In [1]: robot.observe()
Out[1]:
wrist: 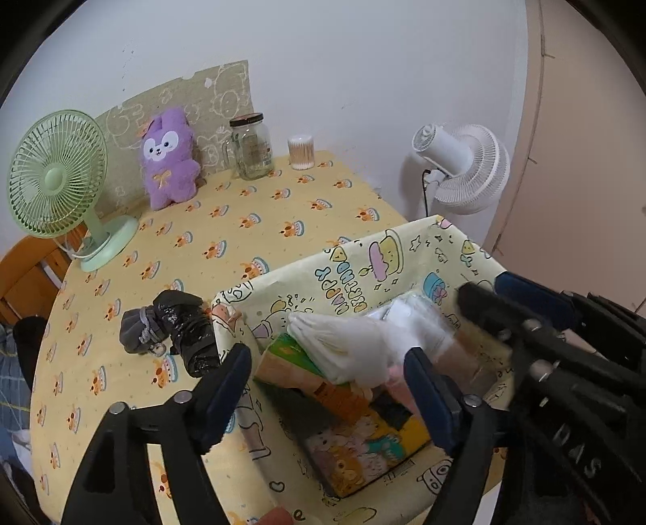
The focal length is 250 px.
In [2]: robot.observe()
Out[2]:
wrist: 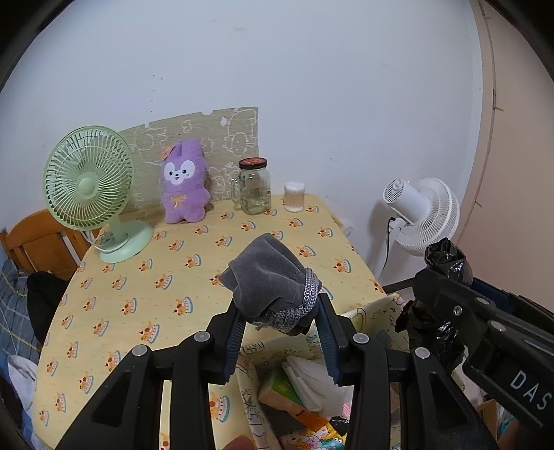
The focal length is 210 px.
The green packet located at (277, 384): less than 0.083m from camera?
nope
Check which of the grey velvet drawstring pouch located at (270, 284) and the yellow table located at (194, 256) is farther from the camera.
yellow table
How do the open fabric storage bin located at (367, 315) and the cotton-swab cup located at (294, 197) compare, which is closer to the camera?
open fabric storage bin
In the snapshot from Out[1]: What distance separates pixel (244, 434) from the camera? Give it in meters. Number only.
0.090
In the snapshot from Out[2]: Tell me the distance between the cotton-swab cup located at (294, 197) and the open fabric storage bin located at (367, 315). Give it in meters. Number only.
0.395
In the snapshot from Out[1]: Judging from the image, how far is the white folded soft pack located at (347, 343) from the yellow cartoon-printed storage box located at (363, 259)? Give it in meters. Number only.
0.069
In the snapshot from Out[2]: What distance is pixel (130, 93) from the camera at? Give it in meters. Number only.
0.372
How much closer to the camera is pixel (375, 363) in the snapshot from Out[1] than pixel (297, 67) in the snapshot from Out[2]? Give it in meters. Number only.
0.306
